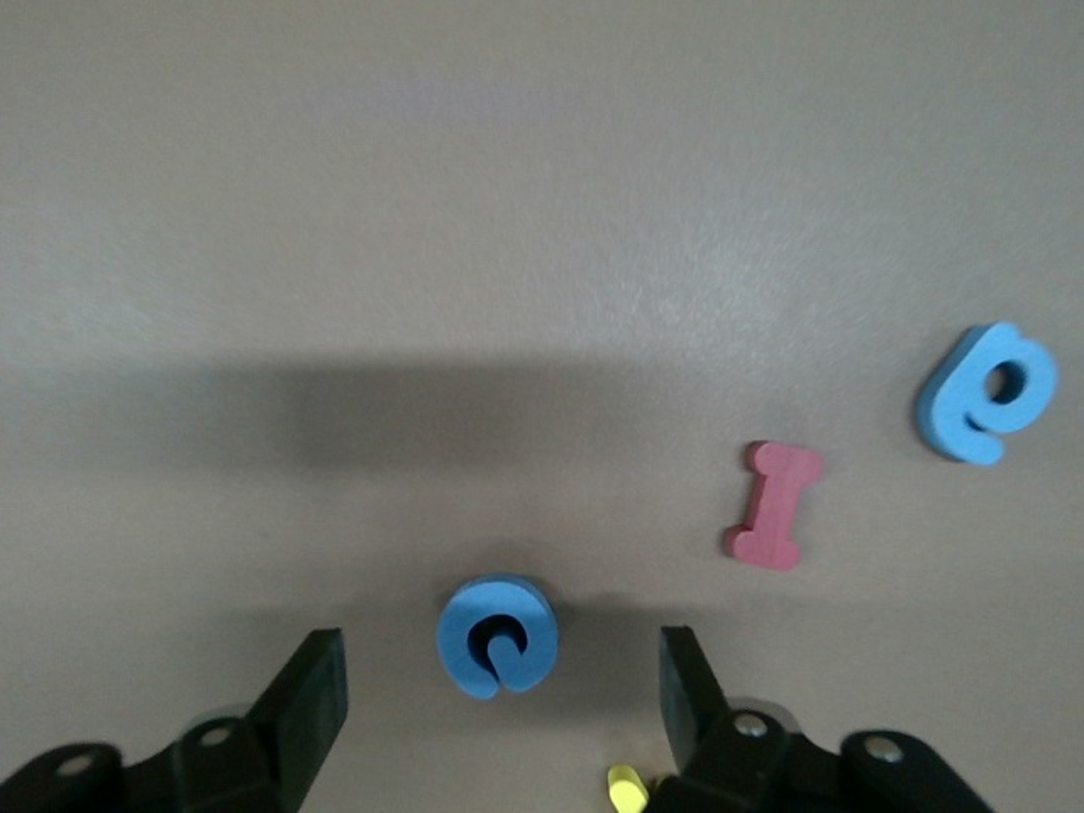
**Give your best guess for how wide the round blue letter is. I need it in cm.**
3.2 cm.

